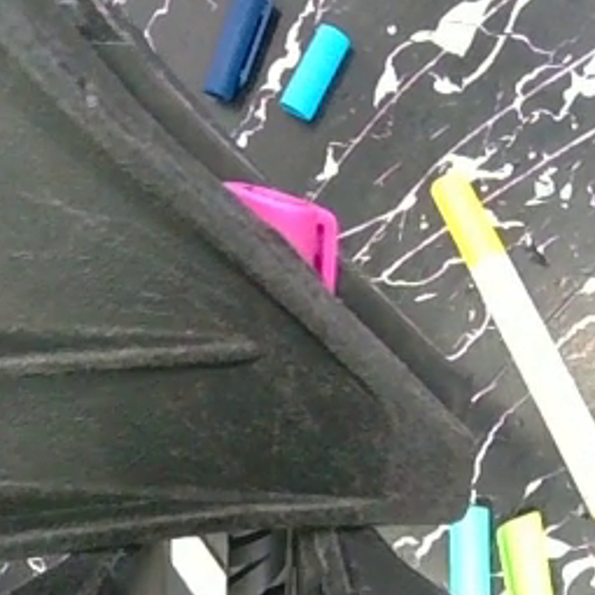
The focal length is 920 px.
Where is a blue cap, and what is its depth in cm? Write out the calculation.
Position in the image: (323, 57)
Opposite edges: (295, 115), (337, 29)
Size in the image = sqrt((337 - 295)^2 + (115 - 29)^2) = 96 px
Actual size ≈ 3.2 cm
Distance from the camera = focal length * actual size / size in the image = 920 * 3.2 / 96 = 30.7 cm
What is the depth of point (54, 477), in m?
0.11
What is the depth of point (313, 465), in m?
0.12
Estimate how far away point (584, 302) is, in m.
0.29
